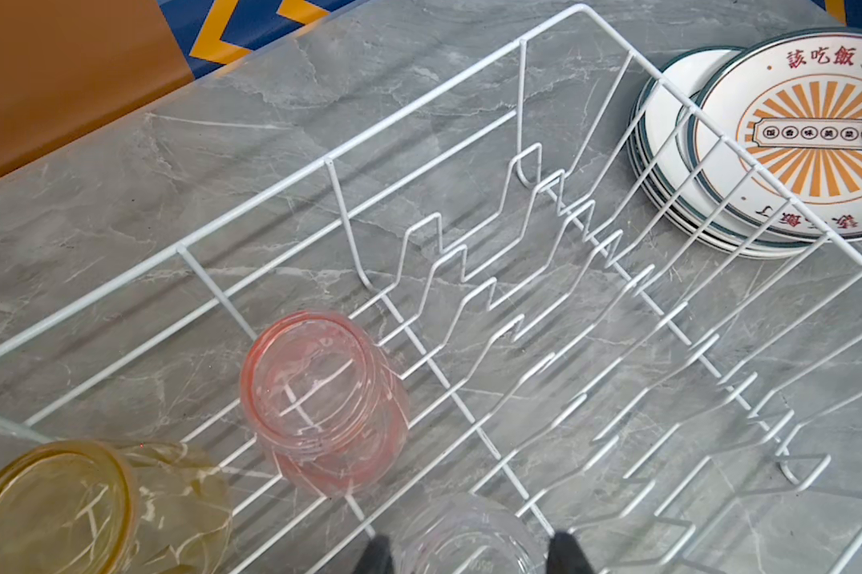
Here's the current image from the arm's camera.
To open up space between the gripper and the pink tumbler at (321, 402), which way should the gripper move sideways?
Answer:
right
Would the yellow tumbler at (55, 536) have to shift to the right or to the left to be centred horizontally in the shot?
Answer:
right
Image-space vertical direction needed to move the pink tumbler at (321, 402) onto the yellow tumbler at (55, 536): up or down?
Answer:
down
